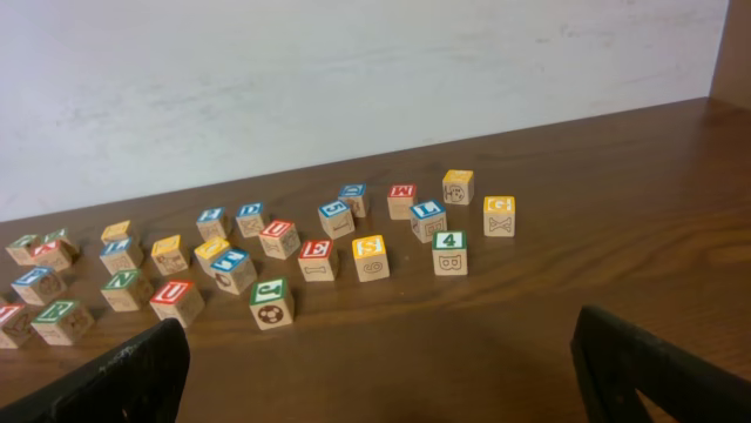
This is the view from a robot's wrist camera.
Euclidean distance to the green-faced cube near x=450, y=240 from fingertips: 26.4 centimetres.
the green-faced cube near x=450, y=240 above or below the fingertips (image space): Above.
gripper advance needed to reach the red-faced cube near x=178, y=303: 20.4 centimetres.
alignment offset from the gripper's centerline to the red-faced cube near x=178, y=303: 17.6 centimetres to the left; 14.9 centimetres down.
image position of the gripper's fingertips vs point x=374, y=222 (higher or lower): Lower.
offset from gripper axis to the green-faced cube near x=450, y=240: 7.0 centimetres to the right; 9.9 centimetres down.
